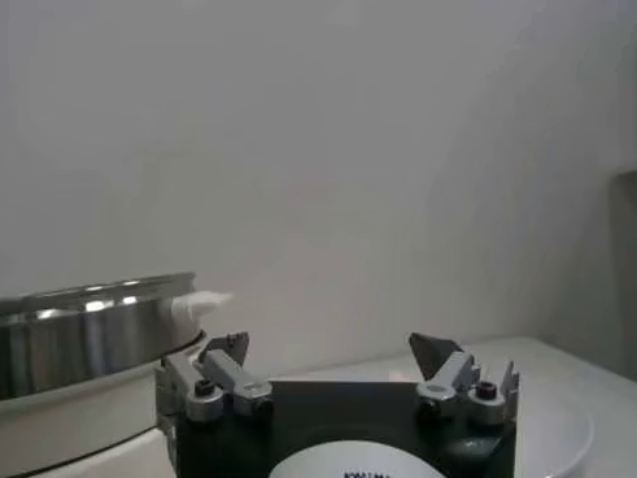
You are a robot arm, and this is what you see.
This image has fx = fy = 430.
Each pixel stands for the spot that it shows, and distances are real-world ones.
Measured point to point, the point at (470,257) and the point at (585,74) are 37.2 cm apart.
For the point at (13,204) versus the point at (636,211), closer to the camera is the point at (13,204).
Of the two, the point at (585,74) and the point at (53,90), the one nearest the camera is the point at (53,90).
